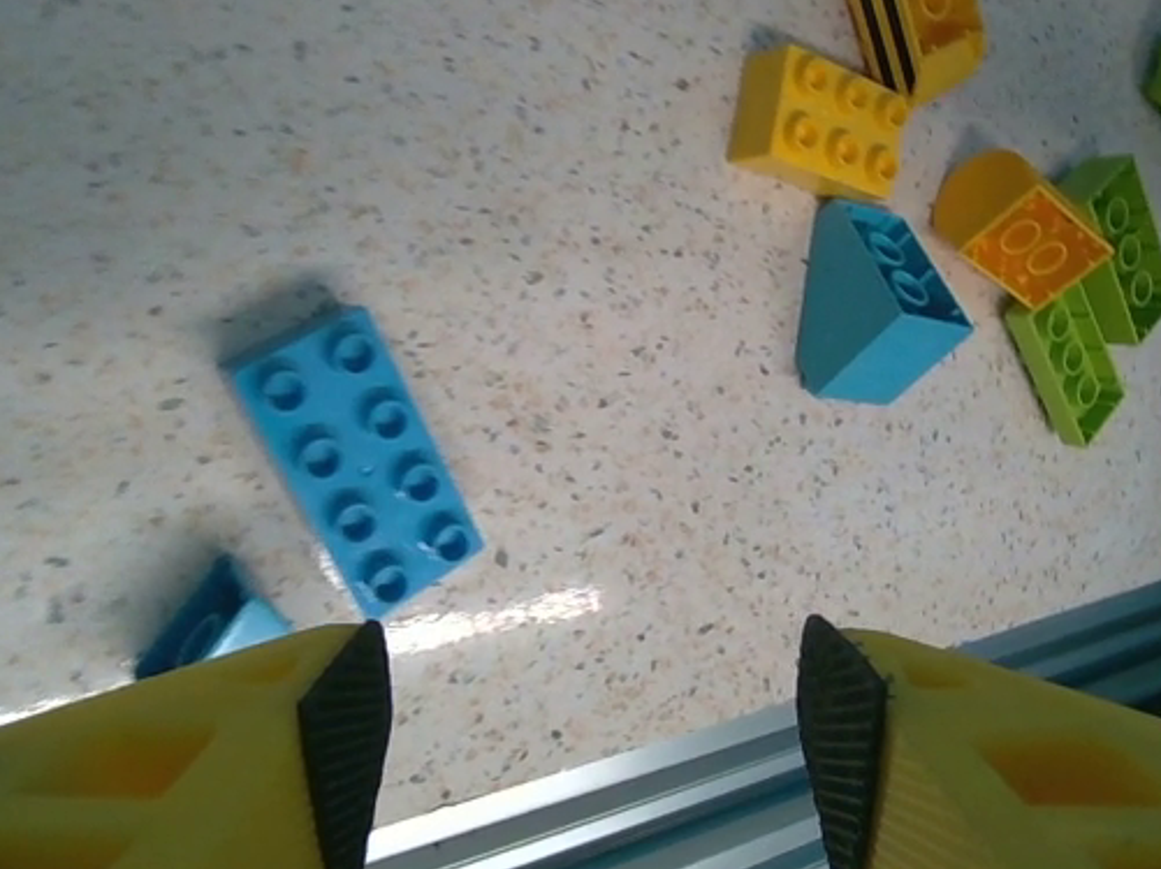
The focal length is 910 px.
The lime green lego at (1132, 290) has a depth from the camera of 32.8 centimetres.
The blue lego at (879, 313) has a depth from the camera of 25.1 centimetres.
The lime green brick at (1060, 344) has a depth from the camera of 32.8 centimetres.
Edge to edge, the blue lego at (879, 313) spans 4.6 centimetres.
